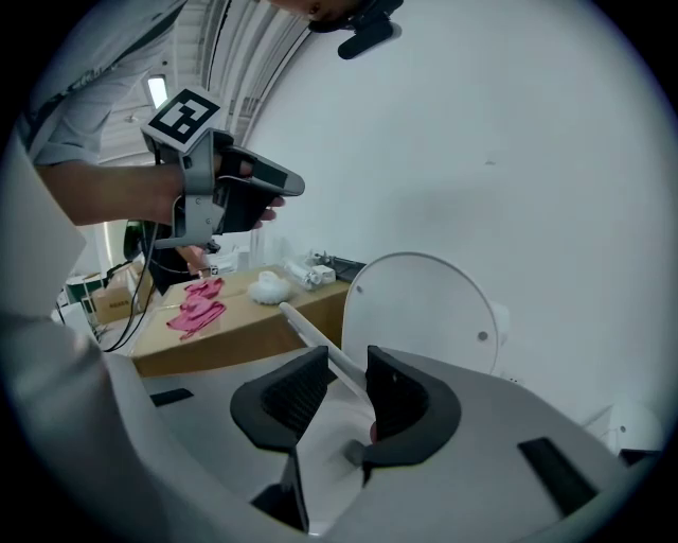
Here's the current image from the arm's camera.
The range from the camera to the lid at (x=425, y=312) is 27.5 cm.
The image puts the spot at pixel (x=459, y=357) at a depth of 22.7 cm.
As for the spot at pixel (x=255, y=273) and the spot at pixel (x=254, y=140), the farther away is the spot at pixel (x=254, y=140).
